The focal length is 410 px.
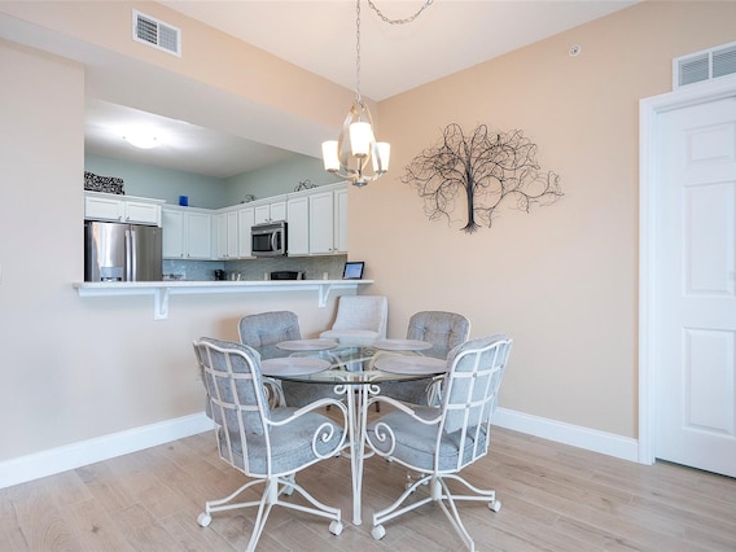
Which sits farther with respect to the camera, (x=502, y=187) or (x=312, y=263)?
(x=312, y=263)

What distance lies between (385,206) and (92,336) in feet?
8.66

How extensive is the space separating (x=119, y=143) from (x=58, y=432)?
158 inches

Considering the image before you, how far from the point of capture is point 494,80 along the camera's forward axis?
130 inches

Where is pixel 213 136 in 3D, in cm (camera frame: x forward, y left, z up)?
(502, 190, 171)

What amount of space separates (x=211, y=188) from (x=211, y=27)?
15.1 ft

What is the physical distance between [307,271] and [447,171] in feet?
9.68

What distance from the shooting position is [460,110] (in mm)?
3506

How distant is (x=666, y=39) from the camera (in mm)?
2560

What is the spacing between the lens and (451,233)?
356 cm

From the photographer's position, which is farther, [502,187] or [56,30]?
[502,187]

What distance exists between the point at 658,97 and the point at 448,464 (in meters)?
2.52

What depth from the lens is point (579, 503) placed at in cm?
216

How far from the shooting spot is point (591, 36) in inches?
112

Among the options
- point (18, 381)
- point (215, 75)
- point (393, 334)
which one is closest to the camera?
point (18, 381)

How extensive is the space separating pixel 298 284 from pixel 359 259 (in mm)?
889

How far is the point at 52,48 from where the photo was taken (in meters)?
2.37

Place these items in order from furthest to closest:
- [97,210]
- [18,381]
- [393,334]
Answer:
[97,210] > [393,334] > [18,381]

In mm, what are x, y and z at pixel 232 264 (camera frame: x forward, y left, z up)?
(7105, 2343, 191)

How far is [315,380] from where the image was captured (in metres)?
1.77

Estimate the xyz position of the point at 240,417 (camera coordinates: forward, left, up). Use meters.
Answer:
(1.63, 0.51, -0.56)

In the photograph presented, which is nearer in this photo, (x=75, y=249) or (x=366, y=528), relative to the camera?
(x=366, y=528)

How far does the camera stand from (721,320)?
2.47 metres
